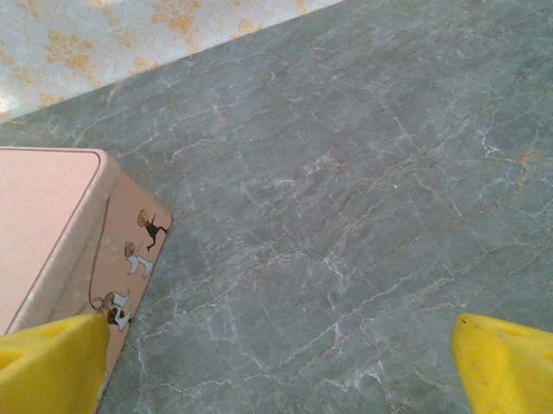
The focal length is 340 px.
* **pixel (x=60, y=217) distance from viewpoint:** 8 in
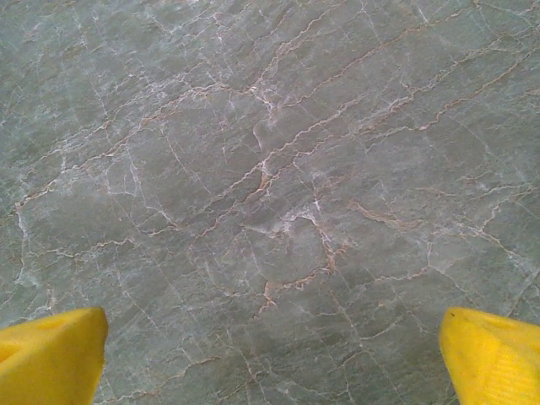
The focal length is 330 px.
* **pixel (x=395, y=345) distance from viewpoint:** 5 in
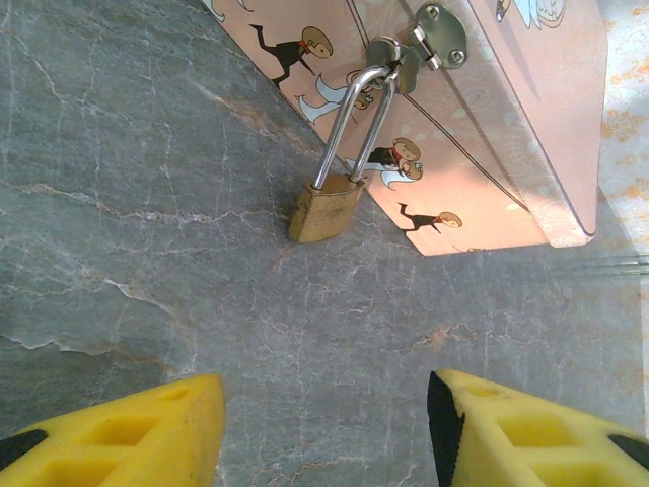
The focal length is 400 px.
* **pixel (x=300, y=83) distance from viewpoint:** 7 in
